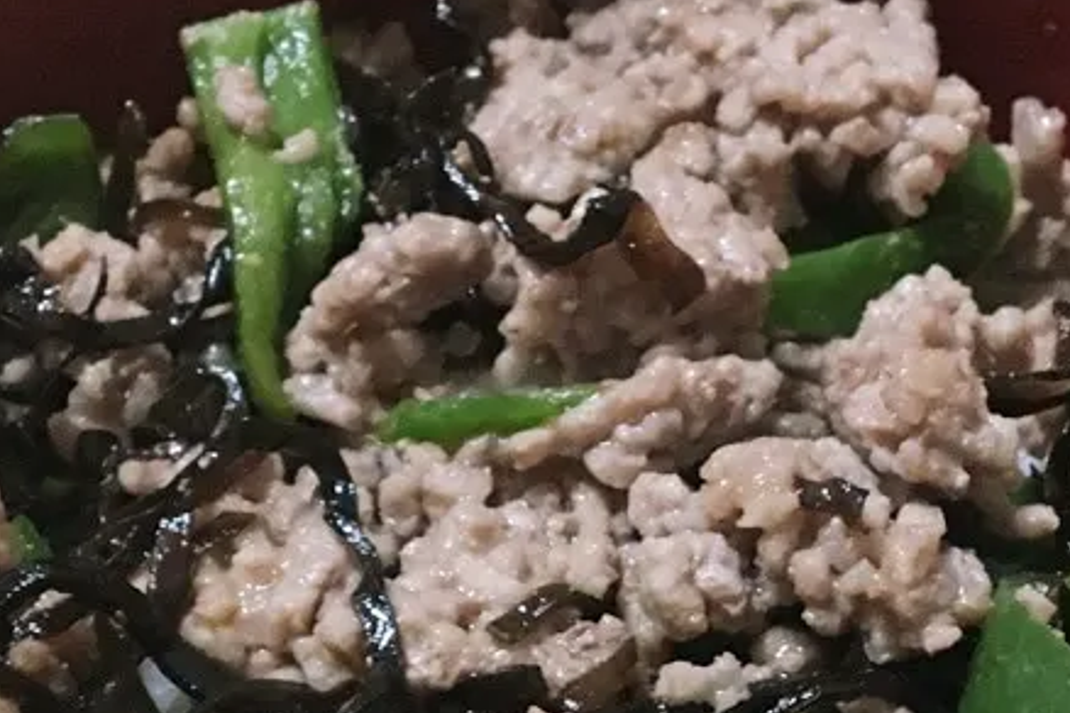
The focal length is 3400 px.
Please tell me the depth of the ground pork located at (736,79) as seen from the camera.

roughly 0.215m

